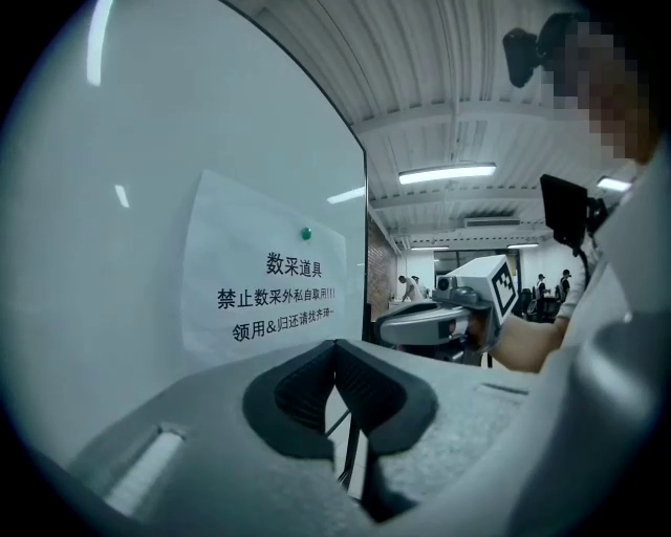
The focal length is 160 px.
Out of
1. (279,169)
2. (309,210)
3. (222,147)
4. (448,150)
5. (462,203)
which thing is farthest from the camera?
(462,203)

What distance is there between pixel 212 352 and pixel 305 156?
1.033 feet

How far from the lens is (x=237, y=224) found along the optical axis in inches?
5.98

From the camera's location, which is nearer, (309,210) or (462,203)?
(309,210)

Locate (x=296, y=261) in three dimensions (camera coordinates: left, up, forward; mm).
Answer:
(58, 8, 228)

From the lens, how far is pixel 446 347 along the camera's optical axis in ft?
0.55

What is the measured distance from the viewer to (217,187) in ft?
0.43

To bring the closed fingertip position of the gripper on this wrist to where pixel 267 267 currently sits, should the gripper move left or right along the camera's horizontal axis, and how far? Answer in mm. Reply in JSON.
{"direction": "left", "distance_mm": 91}

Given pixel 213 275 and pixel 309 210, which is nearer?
pixel 213 275

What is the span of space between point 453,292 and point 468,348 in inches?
3.03

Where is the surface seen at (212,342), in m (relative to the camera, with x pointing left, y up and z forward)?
(0.120, -0.074, 0.122)

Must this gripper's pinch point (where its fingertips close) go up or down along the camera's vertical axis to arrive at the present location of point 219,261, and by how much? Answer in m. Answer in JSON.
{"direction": "up", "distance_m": 0.059}

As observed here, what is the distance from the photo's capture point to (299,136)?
0.23 meters

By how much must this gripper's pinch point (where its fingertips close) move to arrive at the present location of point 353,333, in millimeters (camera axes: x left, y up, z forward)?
(-39, -118, 281)

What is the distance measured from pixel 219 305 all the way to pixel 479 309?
0.28 meters

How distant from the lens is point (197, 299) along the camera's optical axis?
0.380 feet

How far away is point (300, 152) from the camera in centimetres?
23.5

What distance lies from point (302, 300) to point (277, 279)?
0.190 ft

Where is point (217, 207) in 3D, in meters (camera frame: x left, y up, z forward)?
(0.118, 0.060, 0.132)

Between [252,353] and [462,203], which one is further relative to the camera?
[462,203]

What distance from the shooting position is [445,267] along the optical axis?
15.144 ft

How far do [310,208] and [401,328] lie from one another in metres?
0.23

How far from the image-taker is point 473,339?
0.15 m

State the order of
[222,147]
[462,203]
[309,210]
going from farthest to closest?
1. [462,203]
2. [309,210]
3. [222,147]

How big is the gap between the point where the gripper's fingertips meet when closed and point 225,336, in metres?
0.12

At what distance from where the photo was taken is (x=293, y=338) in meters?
0.22

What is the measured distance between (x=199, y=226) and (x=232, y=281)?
0.208ft
